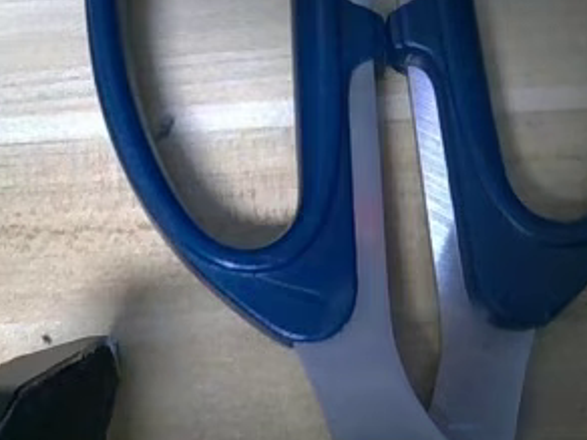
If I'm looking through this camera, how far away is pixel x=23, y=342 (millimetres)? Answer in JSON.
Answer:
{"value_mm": 111}
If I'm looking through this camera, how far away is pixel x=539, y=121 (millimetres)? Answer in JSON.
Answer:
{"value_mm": 117}
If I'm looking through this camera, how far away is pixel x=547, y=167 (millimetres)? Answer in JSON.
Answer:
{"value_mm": 114}
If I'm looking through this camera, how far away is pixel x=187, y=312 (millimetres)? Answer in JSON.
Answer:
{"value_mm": 111}
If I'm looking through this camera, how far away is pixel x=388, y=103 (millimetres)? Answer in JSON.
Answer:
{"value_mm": 117}
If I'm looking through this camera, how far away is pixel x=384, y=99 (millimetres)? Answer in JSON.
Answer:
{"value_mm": 117}
